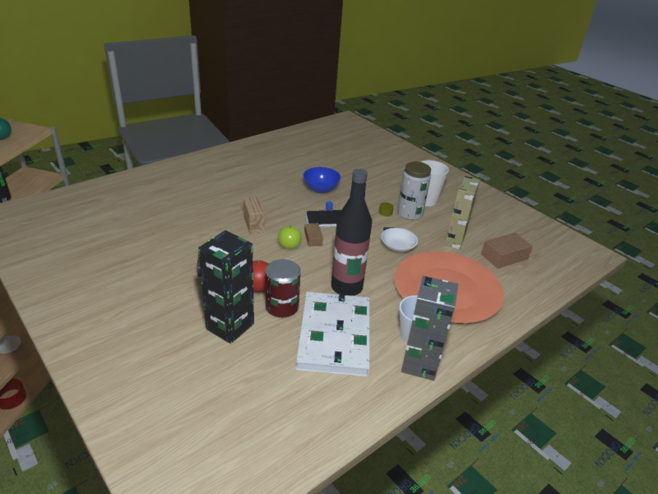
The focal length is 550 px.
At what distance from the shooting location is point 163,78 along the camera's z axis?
2628 millimetres

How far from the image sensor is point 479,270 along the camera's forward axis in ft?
4.401

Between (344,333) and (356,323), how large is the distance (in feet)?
0.139

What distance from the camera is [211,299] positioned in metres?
1.068

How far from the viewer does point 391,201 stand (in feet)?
5.241

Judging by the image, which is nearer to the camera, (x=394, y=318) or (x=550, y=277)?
(x=394, y=318)

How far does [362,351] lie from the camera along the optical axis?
42.85 inches

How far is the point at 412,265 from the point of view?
1.340 meters

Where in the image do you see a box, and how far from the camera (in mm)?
[227, 285], 1014 mm

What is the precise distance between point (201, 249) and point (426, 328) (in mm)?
438

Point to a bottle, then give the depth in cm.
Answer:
(352, 240), 115.6 cm

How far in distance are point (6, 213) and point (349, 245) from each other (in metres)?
0.921

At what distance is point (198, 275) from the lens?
4.155 feet

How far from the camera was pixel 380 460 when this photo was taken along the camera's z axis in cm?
181.6

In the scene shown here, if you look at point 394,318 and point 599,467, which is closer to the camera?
point 394,318

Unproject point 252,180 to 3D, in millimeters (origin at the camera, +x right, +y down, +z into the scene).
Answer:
(-228, -199, 1638)

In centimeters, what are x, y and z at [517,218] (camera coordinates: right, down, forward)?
(54.2, -8.2, 156.9)

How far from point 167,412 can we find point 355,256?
488 millimetres

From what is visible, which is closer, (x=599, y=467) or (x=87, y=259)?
(x=87, y=259)

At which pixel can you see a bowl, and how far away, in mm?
(322,179), 1648 mm
